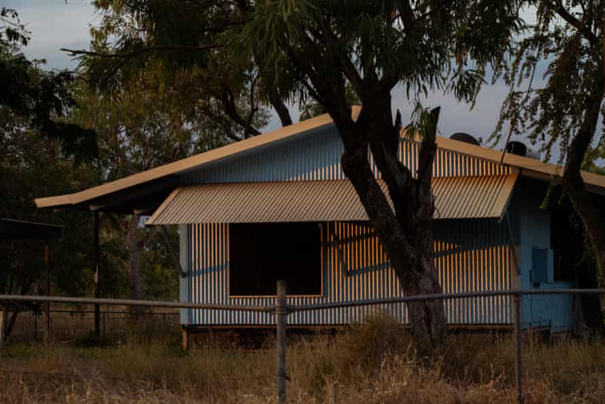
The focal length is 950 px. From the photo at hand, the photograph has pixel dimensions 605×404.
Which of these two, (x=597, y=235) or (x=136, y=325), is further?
(x=136, y=325)

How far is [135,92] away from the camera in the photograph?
28859mm

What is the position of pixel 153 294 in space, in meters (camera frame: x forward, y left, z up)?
(53.12, 8.31, -5.16)

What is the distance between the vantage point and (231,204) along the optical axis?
1830 centimetres

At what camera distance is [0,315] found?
13.6 metres

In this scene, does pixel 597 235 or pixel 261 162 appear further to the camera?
pixel 261 162

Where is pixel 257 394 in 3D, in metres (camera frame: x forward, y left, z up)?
(8.86, 0.42, -1.79)

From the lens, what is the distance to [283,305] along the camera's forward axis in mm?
7473

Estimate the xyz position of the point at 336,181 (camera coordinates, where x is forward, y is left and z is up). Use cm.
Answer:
(1878, -68, 41)

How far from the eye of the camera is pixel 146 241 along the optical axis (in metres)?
41.8

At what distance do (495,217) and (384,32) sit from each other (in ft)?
16.8

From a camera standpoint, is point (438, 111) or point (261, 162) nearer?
point (438, 111)

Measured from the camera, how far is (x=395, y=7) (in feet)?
44.4

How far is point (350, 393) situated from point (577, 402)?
8.63 feet

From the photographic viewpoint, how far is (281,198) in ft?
60.0

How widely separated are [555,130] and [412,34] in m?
4.69

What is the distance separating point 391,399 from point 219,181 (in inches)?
445

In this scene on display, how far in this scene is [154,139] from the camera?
3750cm

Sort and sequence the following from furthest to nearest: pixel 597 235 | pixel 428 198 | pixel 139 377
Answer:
pixel 597 235 → pixel 428 198 → pixel 139 377

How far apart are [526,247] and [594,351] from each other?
608 cm

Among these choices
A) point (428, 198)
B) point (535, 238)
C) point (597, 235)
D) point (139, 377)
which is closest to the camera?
point (139, 377)

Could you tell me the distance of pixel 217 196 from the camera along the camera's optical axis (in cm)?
1869

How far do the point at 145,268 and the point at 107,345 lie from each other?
33.6 m
